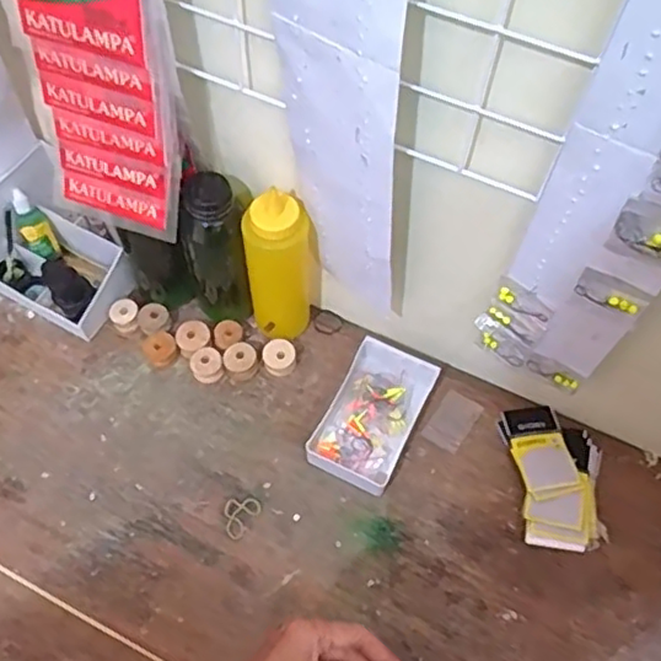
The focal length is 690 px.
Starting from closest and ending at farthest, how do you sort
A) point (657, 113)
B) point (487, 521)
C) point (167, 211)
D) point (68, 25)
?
point (657, 113) < point (68, 25) < point (167, 211) < point (487, 521)

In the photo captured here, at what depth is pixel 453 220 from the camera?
0.555 m

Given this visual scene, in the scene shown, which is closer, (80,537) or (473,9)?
(473,9)

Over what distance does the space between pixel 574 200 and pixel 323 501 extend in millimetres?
365

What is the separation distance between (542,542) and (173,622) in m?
0.337

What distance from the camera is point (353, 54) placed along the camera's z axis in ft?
1.398

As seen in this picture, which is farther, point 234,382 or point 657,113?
point 234,382

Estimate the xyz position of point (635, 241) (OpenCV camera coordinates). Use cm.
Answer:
(19.2, -5.6, 43.7)

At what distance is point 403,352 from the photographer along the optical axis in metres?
0.722

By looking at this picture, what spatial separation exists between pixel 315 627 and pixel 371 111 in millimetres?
341

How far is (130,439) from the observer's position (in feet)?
2.278

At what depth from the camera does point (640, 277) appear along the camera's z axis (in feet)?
1.545

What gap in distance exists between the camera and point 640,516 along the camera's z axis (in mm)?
667

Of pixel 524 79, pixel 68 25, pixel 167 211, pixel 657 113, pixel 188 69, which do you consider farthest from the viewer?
pixel 167 211

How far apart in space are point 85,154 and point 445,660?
0.531m

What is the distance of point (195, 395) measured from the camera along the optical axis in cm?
71.2

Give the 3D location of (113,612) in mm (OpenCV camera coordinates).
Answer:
(-192, 249, 614)

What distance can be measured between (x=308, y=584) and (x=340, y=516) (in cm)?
6.7

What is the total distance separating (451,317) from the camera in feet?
2.162

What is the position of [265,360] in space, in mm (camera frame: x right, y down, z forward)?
(-66, 31, 713)

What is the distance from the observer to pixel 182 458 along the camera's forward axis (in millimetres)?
682

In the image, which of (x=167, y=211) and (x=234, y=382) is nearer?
(x=167, y=211)

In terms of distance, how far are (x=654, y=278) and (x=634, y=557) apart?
310 millimetres
